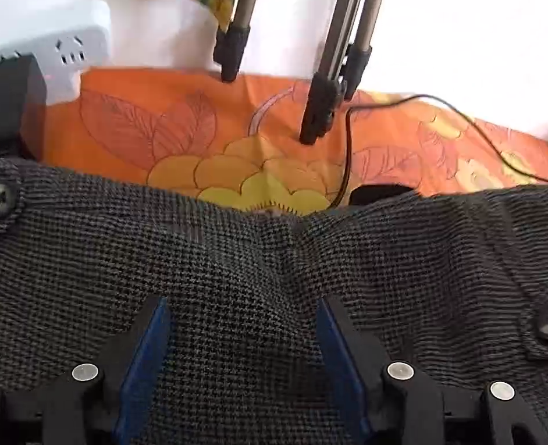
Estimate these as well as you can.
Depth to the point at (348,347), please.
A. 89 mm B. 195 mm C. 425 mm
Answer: A
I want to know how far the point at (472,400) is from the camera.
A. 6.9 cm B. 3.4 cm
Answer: A
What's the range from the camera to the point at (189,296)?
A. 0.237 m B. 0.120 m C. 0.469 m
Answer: B
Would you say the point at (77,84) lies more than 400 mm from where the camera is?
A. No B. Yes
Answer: A
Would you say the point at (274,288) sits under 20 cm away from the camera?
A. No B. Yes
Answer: B
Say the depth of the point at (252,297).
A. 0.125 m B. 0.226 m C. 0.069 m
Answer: A
